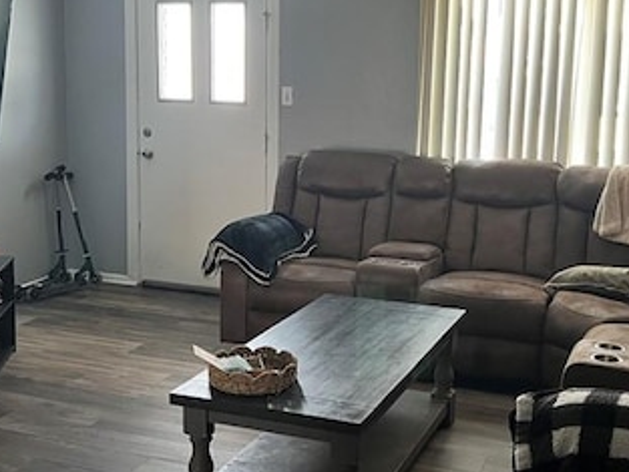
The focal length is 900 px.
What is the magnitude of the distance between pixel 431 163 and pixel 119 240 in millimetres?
2278

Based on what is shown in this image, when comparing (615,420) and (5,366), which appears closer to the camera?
(615,420)

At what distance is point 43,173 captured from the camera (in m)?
5.84

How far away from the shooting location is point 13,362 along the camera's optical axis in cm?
452

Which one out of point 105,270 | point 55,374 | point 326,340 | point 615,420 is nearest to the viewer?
point 615,420

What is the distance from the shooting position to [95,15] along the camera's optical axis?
5.87 metres

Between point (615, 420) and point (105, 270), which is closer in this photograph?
point (615, 420)

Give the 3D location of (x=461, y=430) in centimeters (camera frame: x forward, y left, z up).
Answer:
(387, -62, -82)

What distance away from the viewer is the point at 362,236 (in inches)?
201

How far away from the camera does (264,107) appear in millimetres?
5628

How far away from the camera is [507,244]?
4.77 metres

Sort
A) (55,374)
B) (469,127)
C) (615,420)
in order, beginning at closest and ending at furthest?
(615,420) < (55,374) < (469,127)

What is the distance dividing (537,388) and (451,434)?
0.67 metres

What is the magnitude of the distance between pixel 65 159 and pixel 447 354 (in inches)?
131

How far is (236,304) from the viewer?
4.85m

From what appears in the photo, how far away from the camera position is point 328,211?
518cm

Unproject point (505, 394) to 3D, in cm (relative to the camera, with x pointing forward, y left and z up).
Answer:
(435, -91, -76)

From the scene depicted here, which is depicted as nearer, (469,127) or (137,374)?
(137,374)

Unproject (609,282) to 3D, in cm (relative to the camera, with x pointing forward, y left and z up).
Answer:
(423, -138, -21)

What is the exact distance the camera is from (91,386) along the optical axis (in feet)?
13.9

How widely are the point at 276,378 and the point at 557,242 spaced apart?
2.32m

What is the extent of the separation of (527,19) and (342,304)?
2075 mm

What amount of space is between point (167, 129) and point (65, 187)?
829 mm
